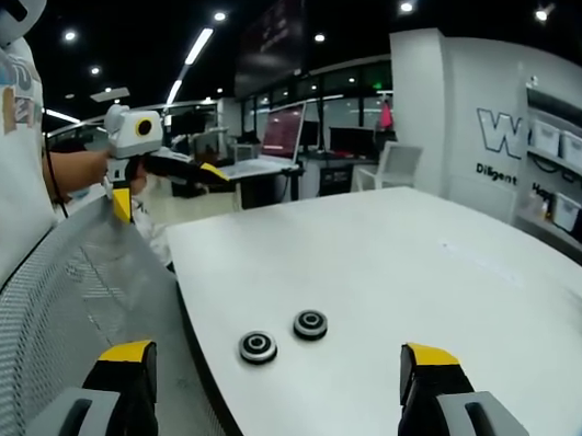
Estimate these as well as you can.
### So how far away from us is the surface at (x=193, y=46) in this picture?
Approximately 210.2 cm.

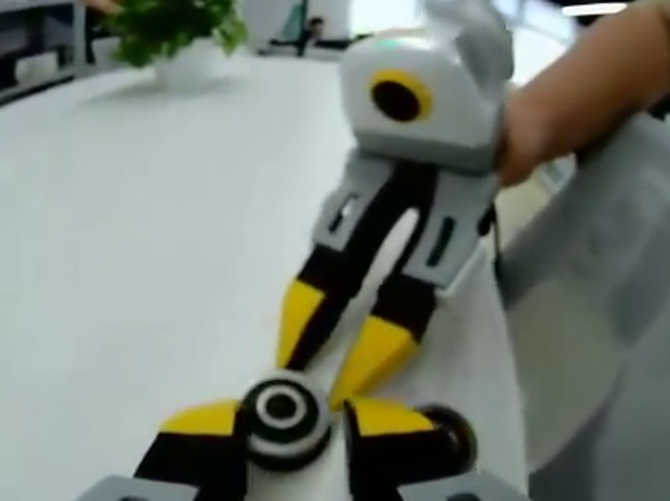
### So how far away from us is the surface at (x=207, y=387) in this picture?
Approximately 14.5 cm.

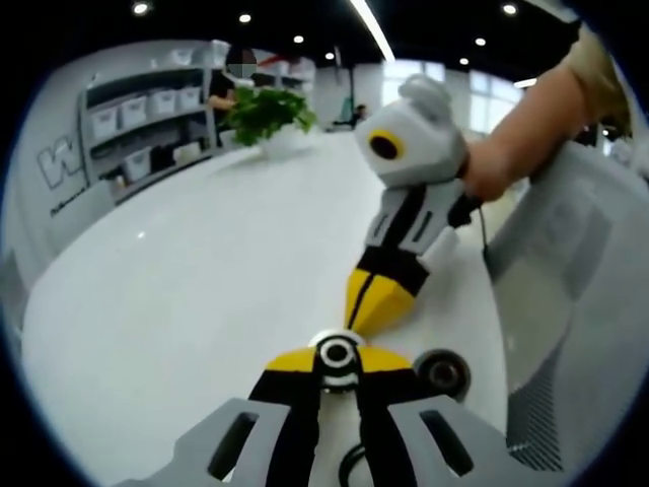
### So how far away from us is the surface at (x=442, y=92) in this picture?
Approximately 10.9 cm.

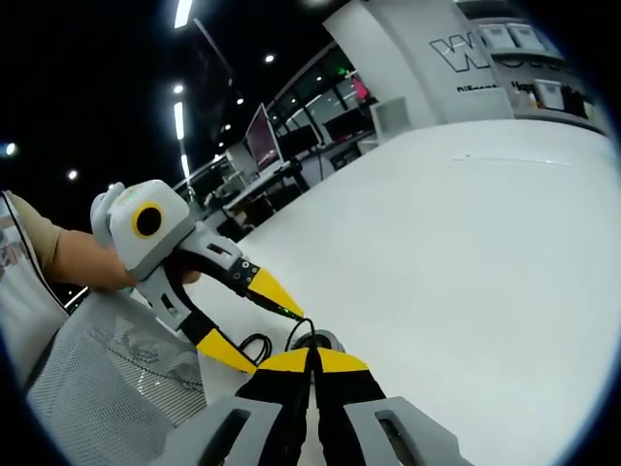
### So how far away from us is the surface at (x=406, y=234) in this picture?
Approximately 22.7 cm.

